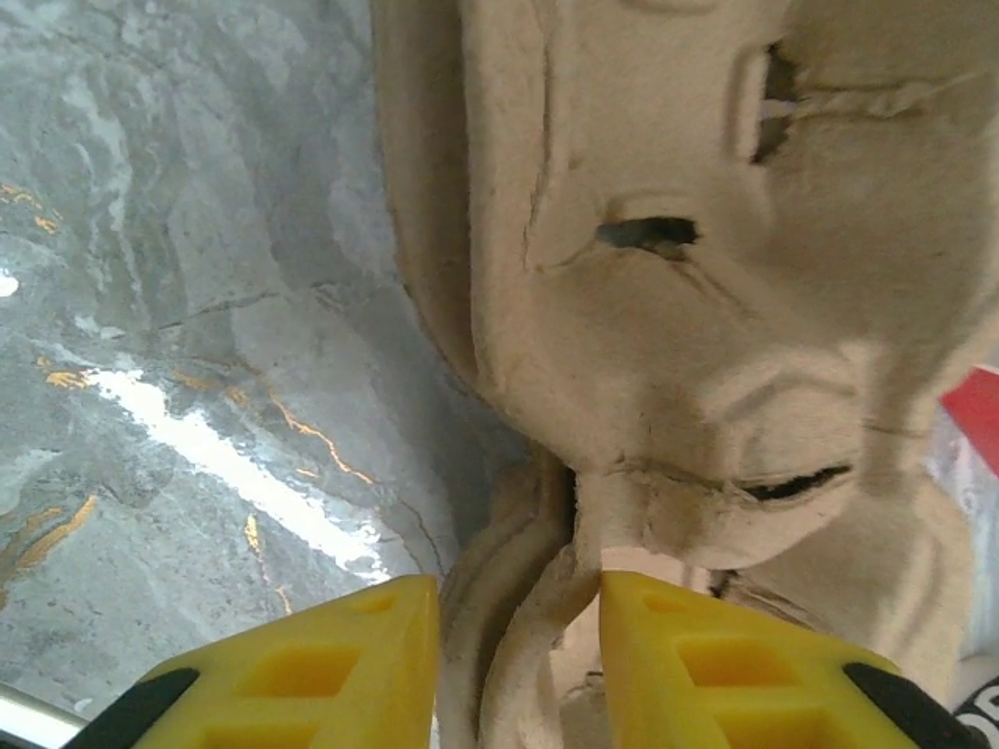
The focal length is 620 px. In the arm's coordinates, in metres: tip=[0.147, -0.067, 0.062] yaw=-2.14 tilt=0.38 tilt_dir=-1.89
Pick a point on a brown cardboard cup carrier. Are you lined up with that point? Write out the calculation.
Brown cardboard cup carrier: pixel (687, 312)
Where the gripper would land: (515, 605)
Gap right in the picture ≈ 0.030 m
Gap up in the picture ≈ 0.043 m
Picture right, in the arm's axes = (cos(yaw), sin(yaw)) = (cos(-2.14), sin(-2.14)) = (-0.539, -0.842)
Picture up, in the arm's axes = (-sin(yaw), cos(yaw)) = (0.842, -0.539)
Move = gap right × picture right + gap up × picture up = 0.030 × (-0.539, -0.842) + 0.043 × (0.842, -0.539) = (0.020, -0.048) m
Goal = tip + move = (0.147, -0.067) + (0.020, -0.048) = (0.167, -0.115) m
Length of the move = √(0.020² + (-0.048)²) = 0.052 m
Lined up (within 0.02 m)? 0.052 ≥ 0.02, so no
